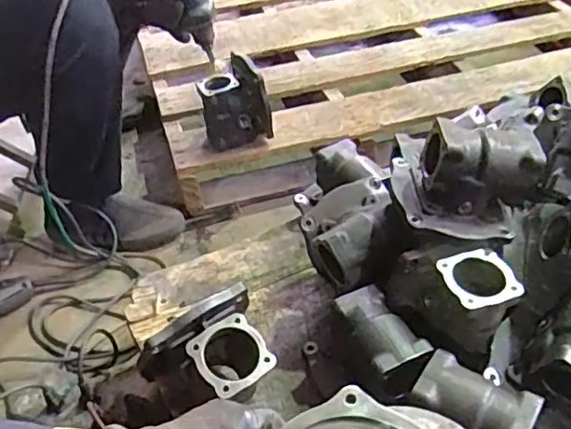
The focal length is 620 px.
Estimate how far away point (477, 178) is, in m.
0.70
